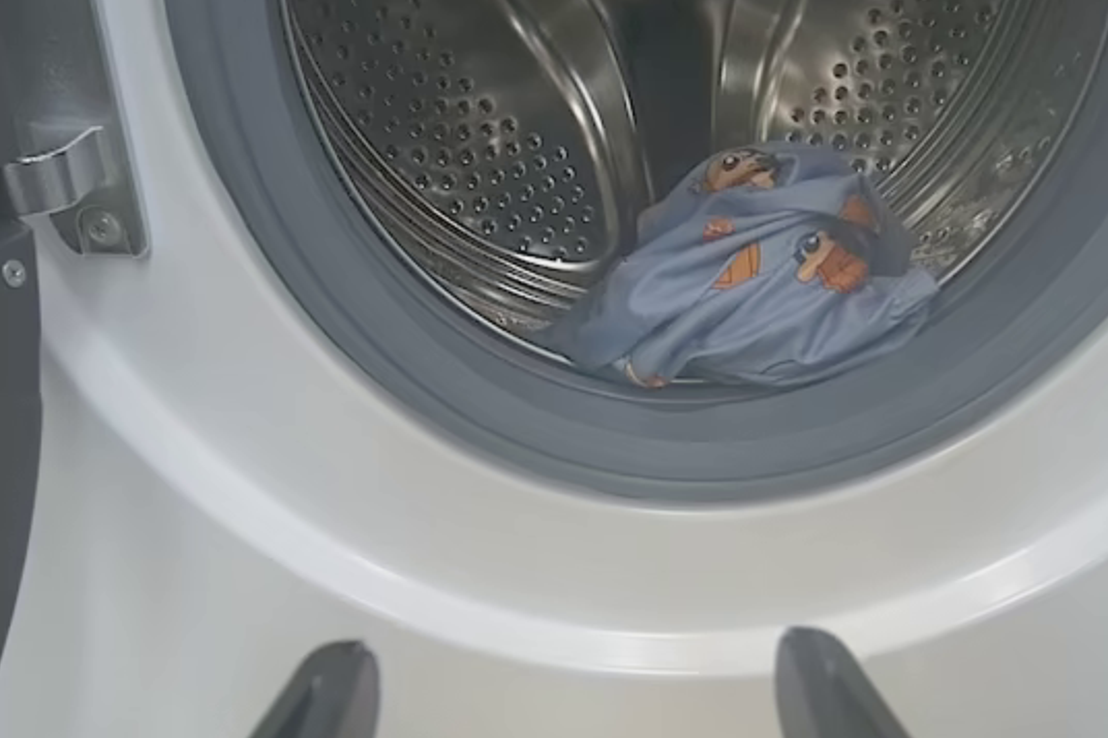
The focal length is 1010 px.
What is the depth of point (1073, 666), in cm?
42.1
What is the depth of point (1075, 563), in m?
0.389
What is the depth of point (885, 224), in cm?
40.5
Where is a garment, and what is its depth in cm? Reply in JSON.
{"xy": [763, 294], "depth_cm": 39.7}
